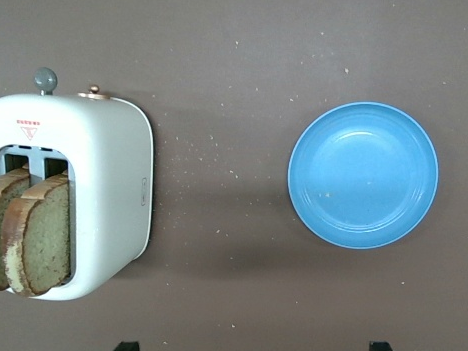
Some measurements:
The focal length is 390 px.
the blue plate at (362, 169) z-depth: 53.1 cm
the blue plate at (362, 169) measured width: 19.9 cm
